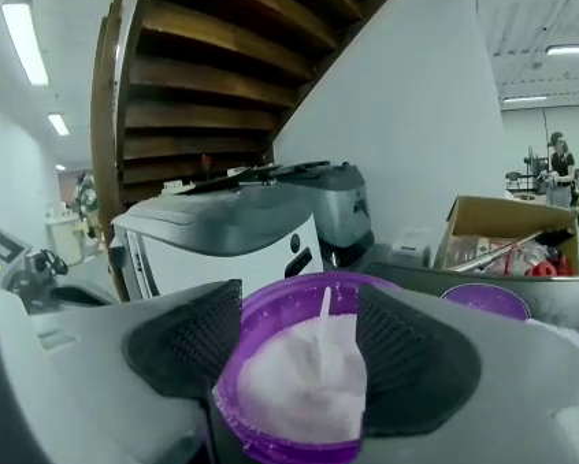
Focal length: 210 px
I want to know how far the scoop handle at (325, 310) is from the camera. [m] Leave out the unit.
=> 0.230
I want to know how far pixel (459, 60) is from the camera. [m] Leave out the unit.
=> 0.713
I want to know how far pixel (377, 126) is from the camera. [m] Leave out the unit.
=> 1.157
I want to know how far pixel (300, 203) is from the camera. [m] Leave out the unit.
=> 0.615
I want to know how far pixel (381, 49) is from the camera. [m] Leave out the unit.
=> 0.921
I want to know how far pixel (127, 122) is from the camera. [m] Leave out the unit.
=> 0.867
